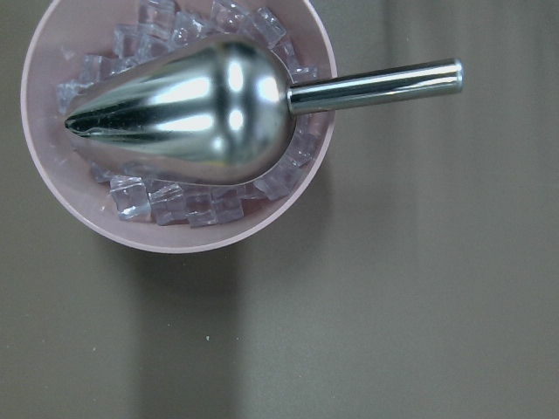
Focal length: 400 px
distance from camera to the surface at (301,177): 265 mm
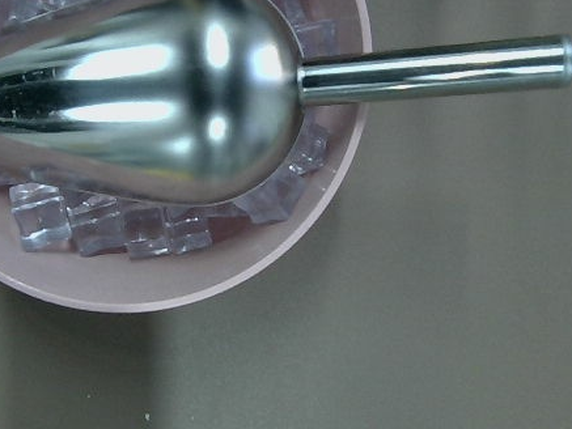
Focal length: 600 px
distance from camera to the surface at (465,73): 219 mm
